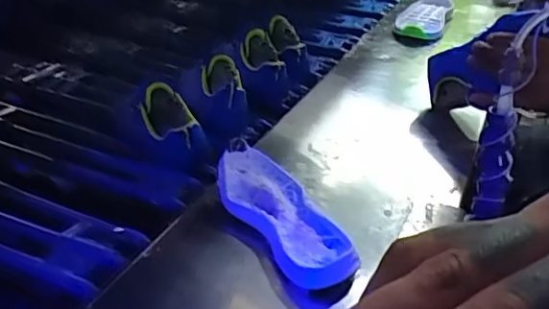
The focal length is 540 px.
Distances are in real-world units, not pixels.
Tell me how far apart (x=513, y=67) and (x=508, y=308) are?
0.315 m

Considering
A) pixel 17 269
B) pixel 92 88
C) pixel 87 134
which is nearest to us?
pixel 17 269

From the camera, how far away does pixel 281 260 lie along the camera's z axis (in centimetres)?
45.7

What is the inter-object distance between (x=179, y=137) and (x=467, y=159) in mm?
346

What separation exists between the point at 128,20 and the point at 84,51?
179 millimetres

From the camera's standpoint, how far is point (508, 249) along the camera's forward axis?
0.156 m

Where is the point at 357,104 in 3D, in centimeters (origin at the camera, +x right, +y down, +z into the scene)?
(13.1, -8.0, 85.2)

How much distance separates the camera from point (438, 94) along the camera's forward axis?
0.728m

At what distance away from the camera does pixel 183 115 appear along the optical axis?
2.009 ft

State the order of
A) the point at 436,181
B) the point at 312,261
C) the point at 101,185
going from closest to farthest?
the point at 312,261, the point at 101,185, the point at 436,181

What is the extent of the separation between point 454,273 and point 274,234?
33.0 centimetres

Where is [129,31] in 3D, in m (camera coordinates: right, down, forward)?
(-0.288, -0.244, 1.068)

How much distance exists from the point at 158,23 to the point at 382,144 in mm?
504

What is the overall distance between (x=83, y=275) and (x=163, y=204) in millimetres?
134

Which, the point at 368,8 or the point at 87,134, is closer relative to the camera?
the point at 87,134

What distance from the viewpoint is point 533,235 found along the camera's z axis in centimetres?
15.7

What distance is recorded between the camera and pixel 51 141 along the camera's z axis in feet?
2.248

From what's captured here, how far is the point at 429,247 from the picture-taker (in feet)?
0.562

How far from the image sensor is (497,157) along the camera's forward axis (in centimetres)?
42.7

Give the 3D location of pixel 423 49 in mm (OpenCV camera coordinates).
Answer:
(261, -184, 944)

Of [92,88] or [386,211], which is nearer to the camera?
[386,211]

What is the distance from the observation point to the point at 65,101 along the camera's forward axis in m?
0.797

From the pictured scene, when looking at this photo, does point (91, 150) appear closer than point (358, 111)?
Yes
